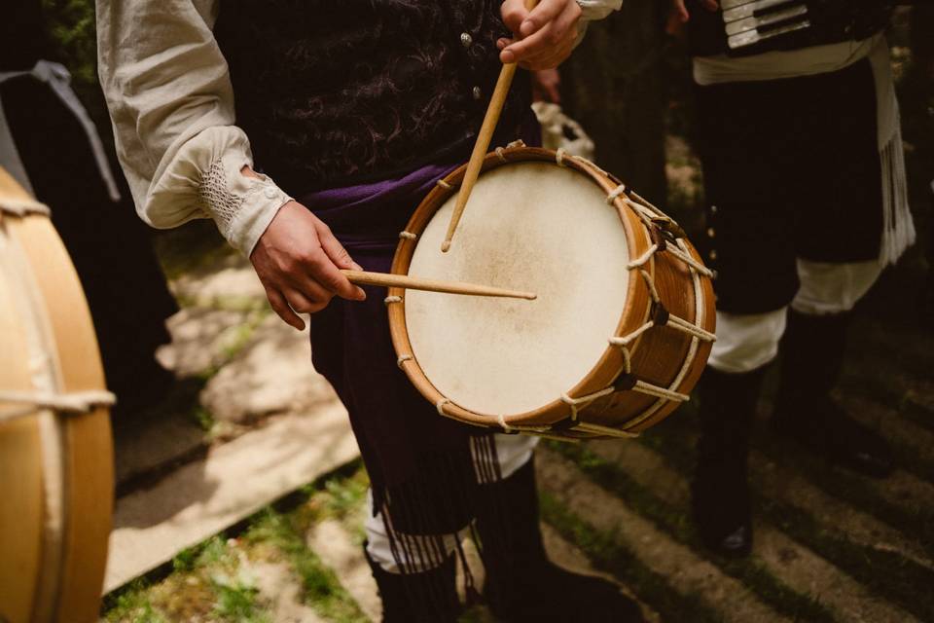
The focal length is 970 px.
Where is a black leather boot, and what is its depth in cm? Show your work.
Location: (726, 459)
Edge pixels: (722, 553), (728, 374)
Size in pixels = sqrt((728 - 722)**2 + (553 - 374)**2) = 179 px
Actual size ~ 33.5 cm
Depth = focal length * actual size / size in pixels = 970 * 33.5 / 179 = 181.5 cm
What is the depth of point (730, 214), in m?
1.668
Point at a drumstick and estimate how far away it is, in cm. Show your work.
Location: (430, 284)
Edge pixels: (341, 271), (537, 296)
Size in pixels = sqrt((537 - 341)**2 + (296 - 271)**2) = 198 px
Actual size ~ 23.7 cm
Depth = focal length * actual size / size in pixels = 970 * 23.7 / 198 = 116.1 cm
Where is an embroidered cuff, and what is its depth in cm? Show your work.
Location: (239, 201)
Edge pixels: (216, 158), (259, 238)
Size in pixels = sqrt((259 - 216)**2 + (238 - 158)**2) = 91 px
Actual size ~ 11.2 cm
Depth = focal length * actual size / size in pixels = 970 * 11.2 / 91 = 119.4 cm
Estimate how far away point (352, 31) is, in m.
1.221
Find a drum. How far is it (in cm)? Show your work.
Location: (579, 311)
Edge pixels: (395, 255), (710, 346)
Size in pixels = sqrt((710 - 395)**2 + (346 - 255)**2) = 328 px
Actual size ~ 41.6 cm
Depth = focal length * actual size / size in pixels = 970 * 41.6 / 328 = 123.0 cm
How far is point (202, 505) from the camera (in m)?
2.086
